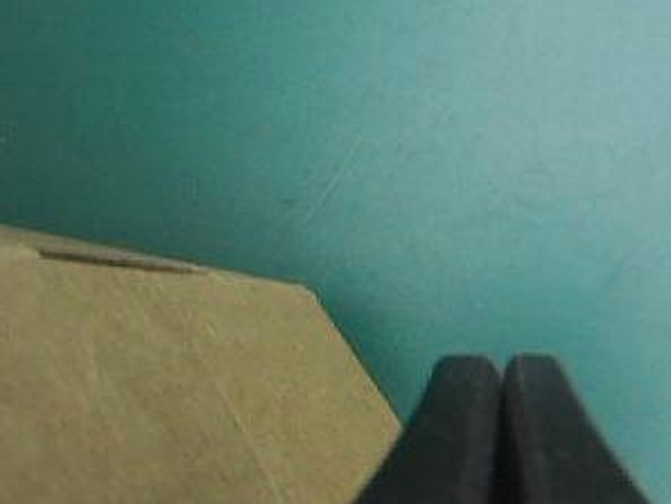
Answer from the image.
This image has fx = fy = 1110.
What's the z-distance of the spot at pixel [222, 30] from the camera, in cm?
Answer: Around 33 cm.
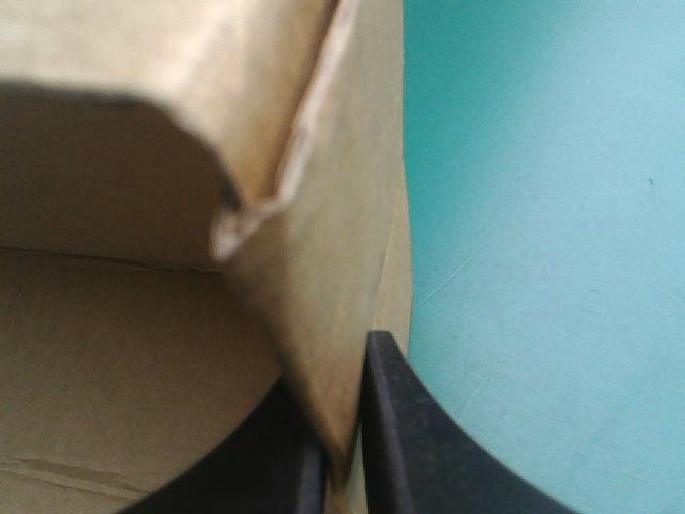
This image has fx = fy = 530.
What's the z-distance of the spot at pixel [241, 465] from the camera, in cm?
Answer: Around 7 cm.
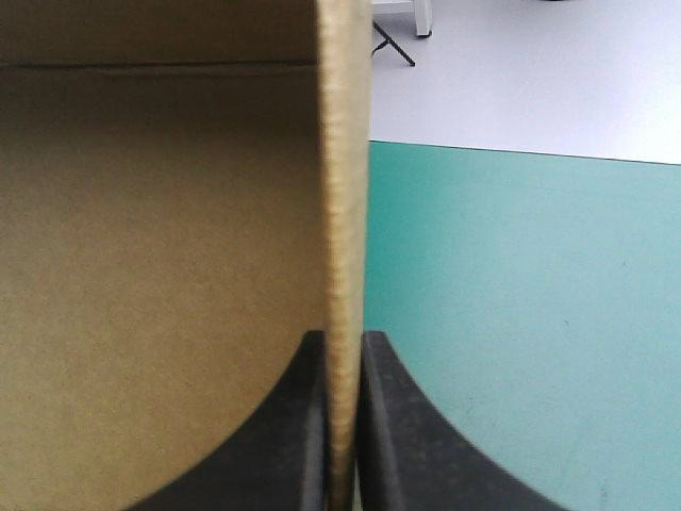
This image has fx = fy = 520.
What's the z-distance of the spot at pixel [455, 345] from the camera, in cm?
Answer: Around 51 cm.
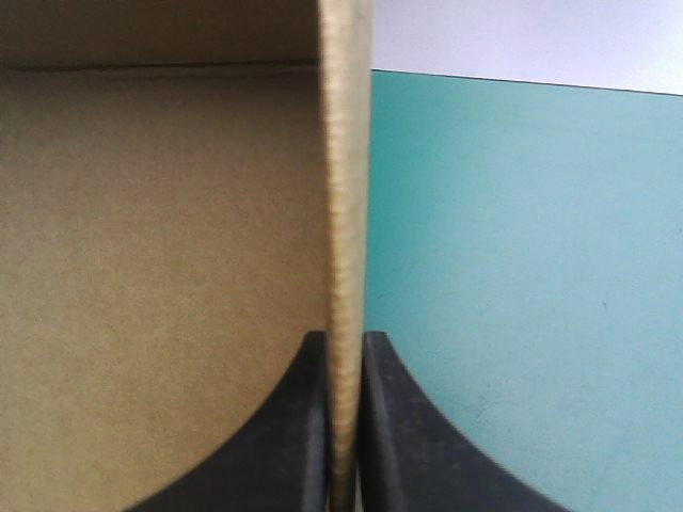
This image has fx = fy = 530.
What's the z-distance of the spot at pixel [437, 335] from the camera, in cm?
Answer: Around 43 cm.
